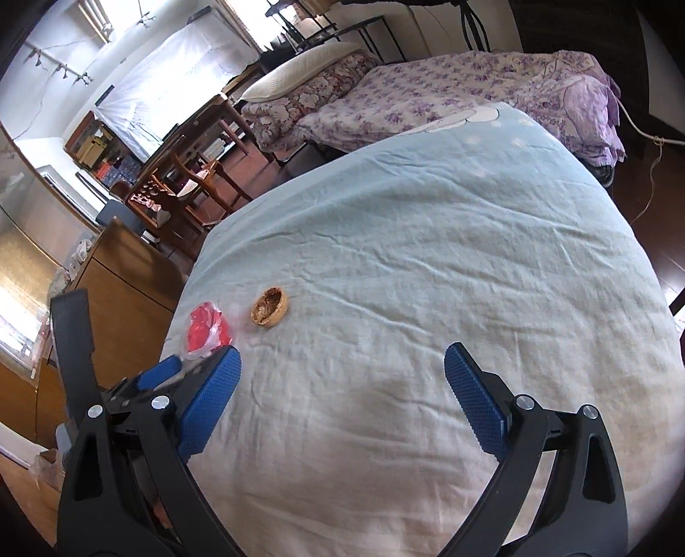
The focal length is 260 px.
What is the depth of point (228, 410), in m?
0.170
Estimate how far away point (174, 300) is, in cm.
117.5
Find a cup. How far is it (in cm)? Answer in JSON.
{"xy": [208, 330], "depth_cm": 18.8}
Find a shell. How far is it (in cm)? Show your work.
Location: (269, 307)
Opposite edges: (256, 325), (284, 291)
Size in the image = sqrt((284 - 256)**2 + (325 - 291)**2) = 44 px
Real size ~ 3.5 cm
Distance from the camera = focal length * real size / size in the image = 260 * 3.5 / 44 = 20.7 cm
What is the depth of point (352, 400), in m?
0.135
